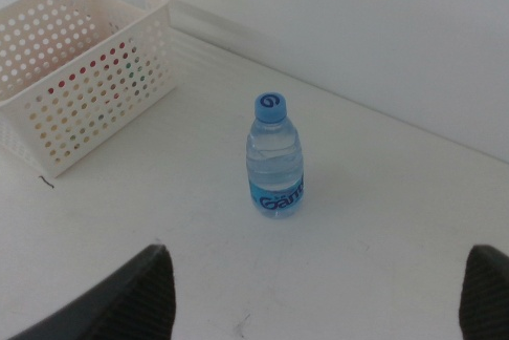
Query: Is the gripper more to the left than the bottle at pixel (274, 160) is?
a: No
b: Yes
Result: a
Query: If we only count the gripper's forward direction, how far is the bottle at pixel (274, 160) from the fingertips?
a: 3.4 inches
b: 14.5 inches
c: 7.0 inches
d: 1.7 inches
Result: b
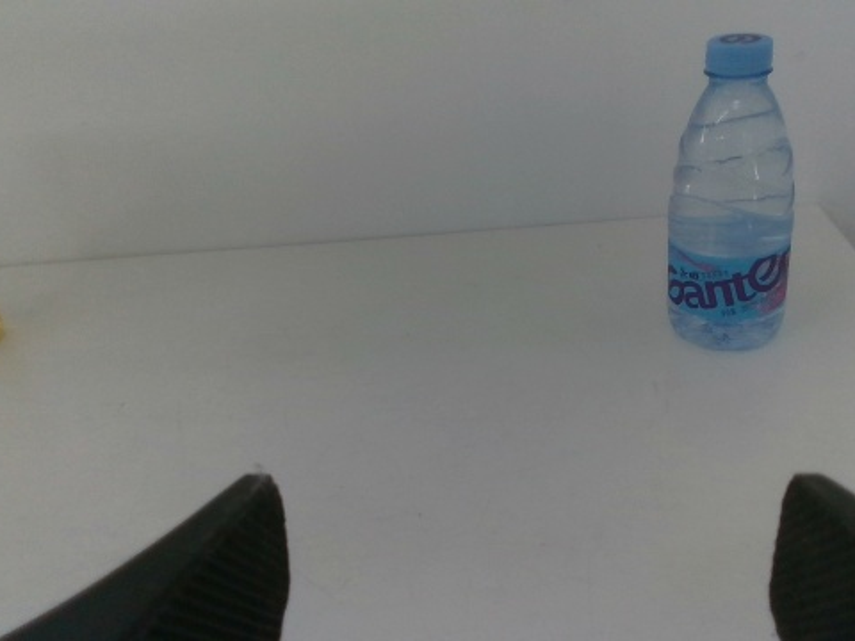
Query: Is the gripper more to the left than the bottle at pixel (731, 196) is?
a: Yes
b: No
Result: a
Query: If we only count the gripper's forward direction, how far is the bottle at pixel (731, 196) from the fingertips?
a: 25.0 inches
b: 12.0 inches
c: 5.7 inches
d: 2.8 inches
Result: b
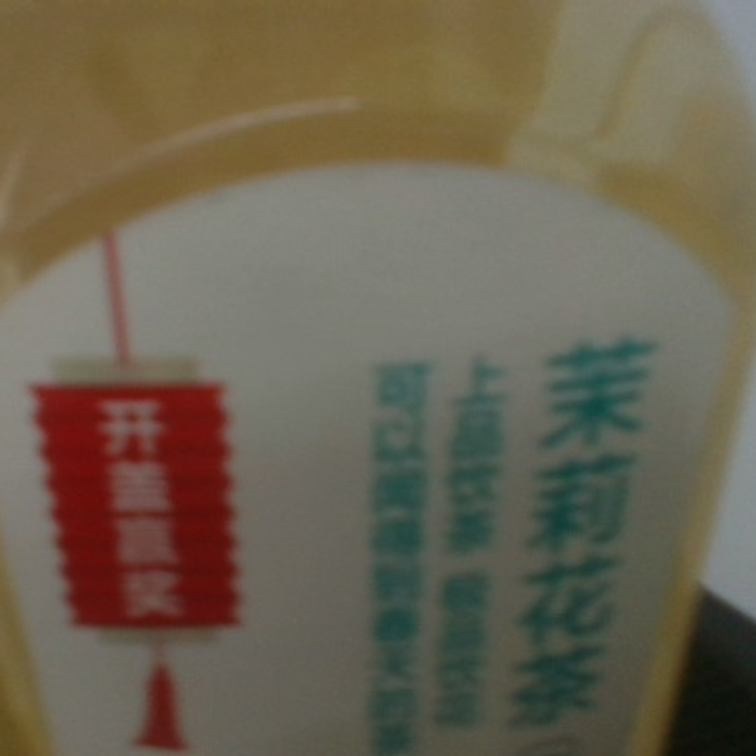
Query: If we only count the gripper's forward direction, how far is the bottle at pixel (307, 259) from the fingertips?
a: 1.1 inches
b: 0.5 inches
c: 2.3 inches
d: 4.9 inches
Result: d
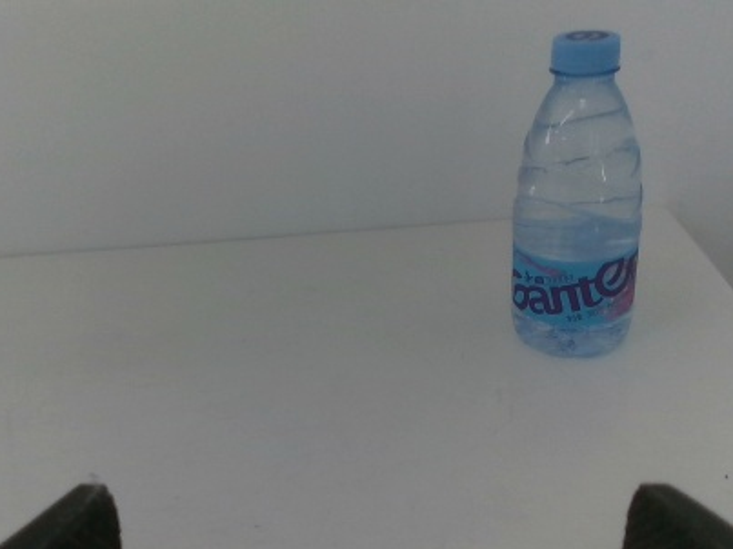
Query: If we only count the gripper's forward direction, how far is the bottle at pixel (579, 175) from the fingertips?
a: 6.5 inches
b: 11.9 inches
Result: b
